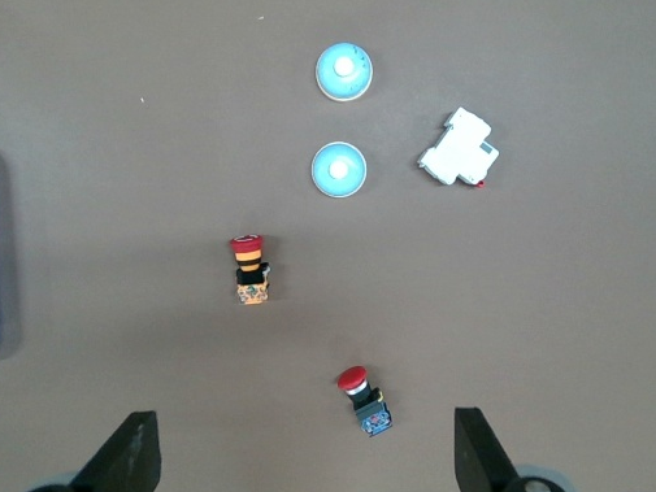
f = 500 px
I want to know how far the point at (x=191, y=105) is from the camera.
0.583 m
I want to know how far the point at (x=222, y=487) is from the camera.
0.649 m
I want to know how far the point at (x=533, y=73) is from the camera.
0.560 m
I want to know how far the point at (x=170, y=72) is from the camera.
0.578 m
